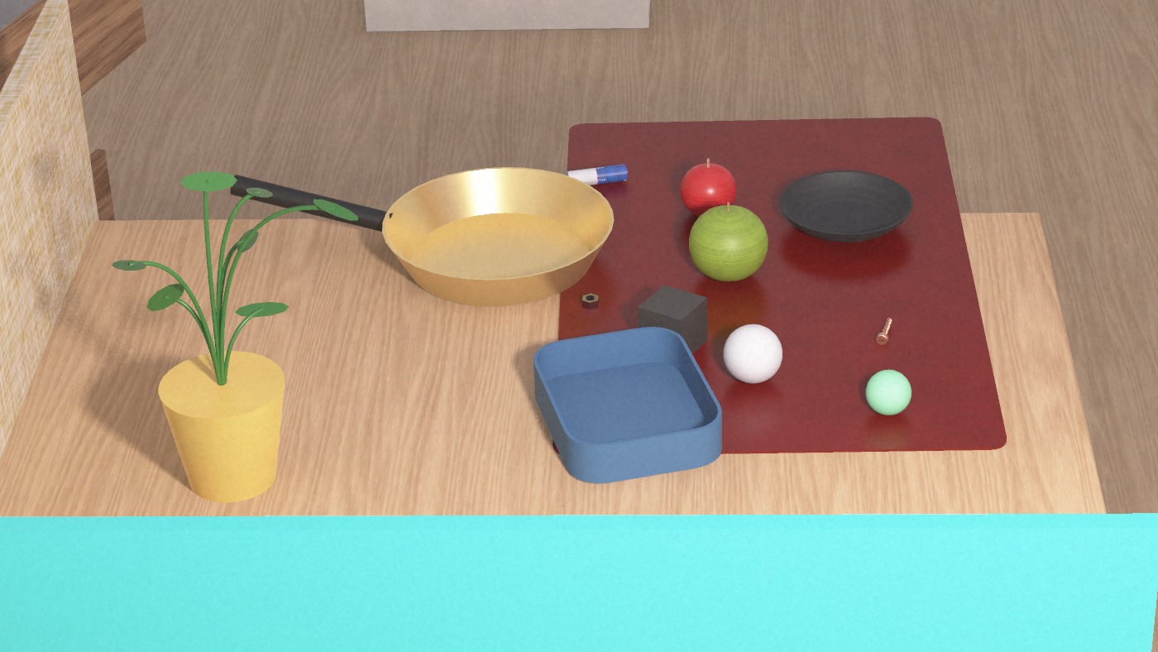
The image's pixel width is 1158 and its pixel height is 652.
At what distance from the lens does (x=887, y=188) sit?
9.317 ft

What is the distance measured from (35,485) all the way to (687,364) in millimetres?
619

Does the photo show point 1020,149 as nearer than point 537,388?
No

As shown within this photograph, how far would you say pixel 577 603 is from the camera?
2187 millimetres

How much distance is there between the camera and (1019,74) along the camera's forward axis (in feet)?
15.091

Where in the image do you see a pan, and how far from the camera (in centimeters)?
[481, 232], 282.2 centimeters

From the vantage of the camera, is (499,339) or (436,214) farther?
(436,214)

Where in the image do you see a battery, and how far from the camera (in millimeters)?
[600,174], 2902 millimeters

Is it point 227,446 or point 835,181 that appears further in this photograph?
point 835,181

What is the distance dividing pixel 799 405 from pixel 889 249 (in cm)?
31.4

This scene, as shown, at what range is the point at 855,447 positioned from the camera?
8.070 ft

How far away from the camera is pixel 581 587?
2178 mm

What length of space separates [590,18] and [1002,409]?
2.401m

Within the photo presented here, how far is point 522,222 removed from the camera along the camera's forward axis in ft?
9.305

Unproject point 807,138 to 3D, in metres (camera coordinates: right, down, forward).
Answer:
(0.257, -0.210, 2.990)

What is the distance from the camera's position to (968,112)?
448.0 centimetres

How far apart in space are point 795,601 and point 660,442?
28.5 cm

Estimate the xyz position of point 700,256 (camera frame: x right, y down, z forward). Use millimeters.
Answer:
(122, -70, 2695)

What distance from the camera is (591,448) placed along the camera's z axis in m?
2.404
